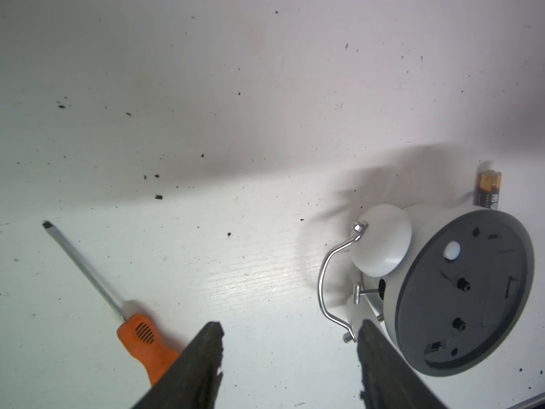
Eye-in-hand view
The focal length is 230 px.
Input: To push the screwdriver at pixel (138, 336) toward the battery at pixel (489, 190), should I put my hand on the left or right side of the screwdriver at pixel (138, 336), as seen from the camera?
a) right b) left
Output: b) left
Input: Which of the two gets the larger horizontal pixel coordinate, the battery at pixel (489, 190) or the screwdriver at pixel (138, 336)?
a) the battery b) the screwdriver
Output: a) the battery
